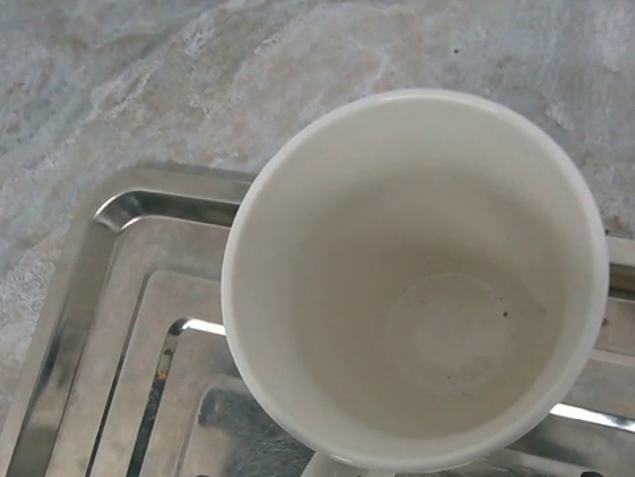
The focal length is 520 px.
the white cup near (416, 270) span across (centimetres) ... 8.1
